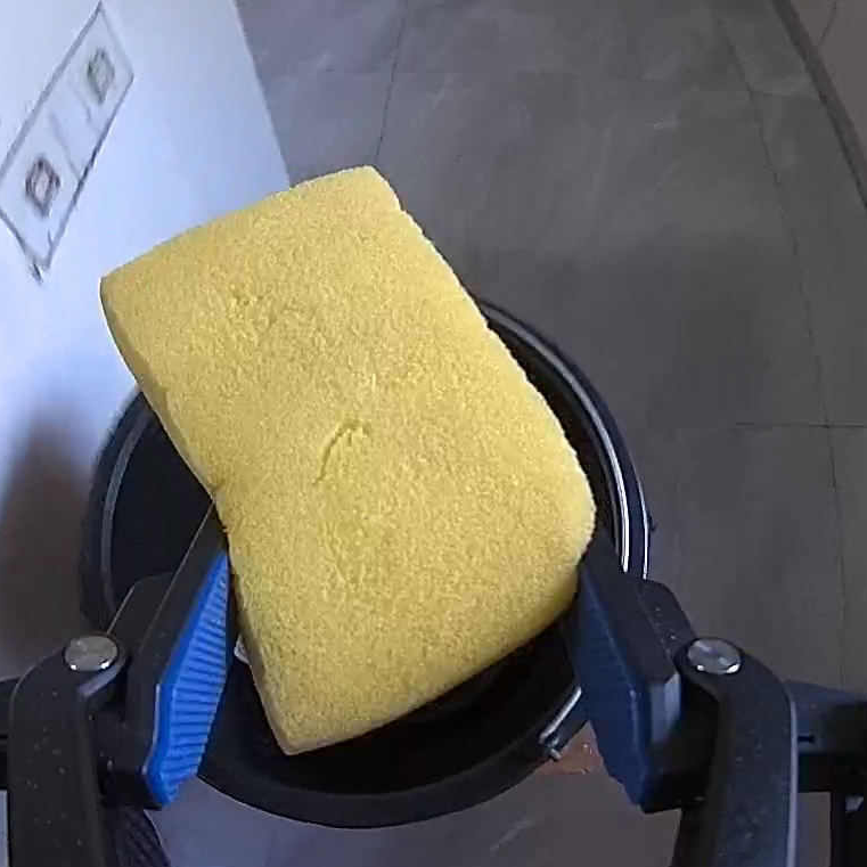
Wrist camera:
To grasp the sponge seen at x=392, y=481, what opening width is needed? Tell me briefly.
Probably around 5.5 centimeters.
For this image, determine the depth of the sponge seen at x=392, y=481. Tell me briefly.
Estimated at 10.8 centimeters.
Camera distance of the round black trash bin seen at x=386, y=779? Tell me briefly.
23.2 centimeters.
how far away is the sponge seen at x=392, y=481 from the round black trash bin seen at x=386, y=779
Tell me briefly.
Estimated: 19.3 centimeters.
